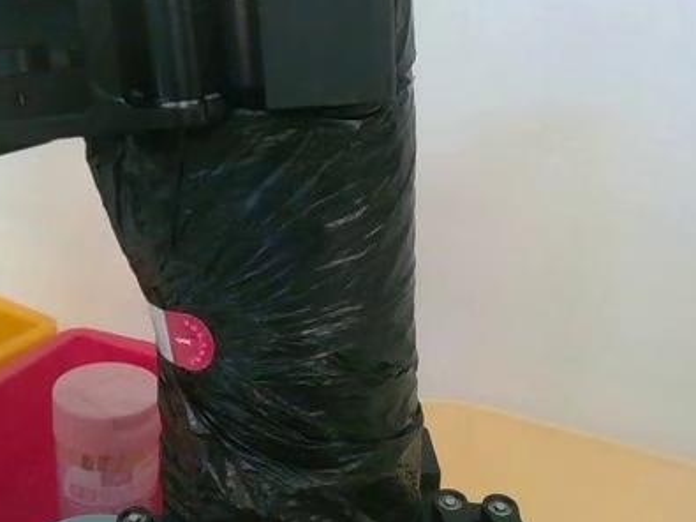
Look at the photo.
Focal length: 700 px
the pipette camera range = not in this picture
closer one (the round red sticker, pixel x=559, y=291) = the round red sticker
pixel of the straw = straw not visible
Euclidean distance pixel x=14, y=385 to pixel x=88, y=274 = 170 millimetres
